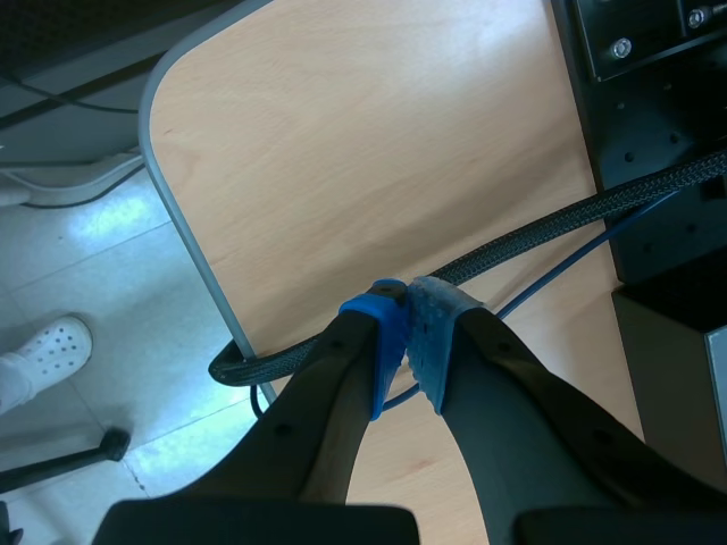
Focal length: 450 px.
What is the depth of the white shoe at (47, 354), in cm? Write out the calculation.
Physical size ≈ 11.3 cm
Edges: (35, 335), (63, 379)
Size in pixels = √((63 - 35)² + (379 - 335)²) = 52 px
Depth = focal length × physical size / size in pixels = 450 × 11.3 / 52 = 97.8 cm
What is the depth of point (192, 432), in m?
1.105
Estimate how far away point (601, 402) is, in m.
0.320
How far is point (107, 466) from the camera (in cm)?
110.6
